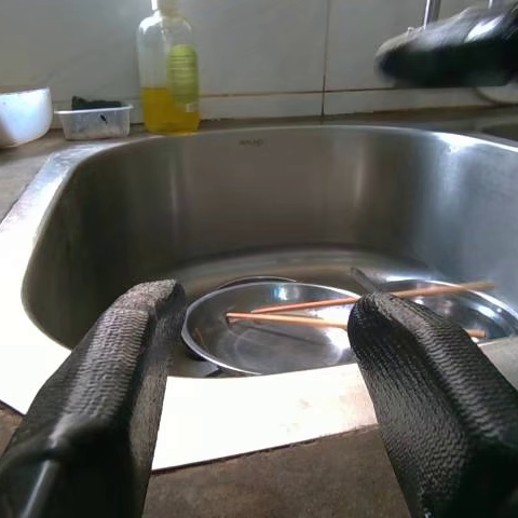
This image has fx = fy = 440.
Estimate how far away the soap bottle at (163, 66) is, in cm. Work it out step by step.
True size ≈ 6.7 cm
Edge pixels: (139, 68), (196, 64)
Size in the image = √((196 - 139)² + (68 - 64)²) = 57 px
Depth = focal length · true size / size in the image = 440 · 6.7 / 57 = 51.7 cm
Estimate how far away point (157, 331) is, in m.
0.081
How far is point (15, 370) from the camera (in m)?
0.137
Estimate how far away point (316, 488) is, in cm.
9.9
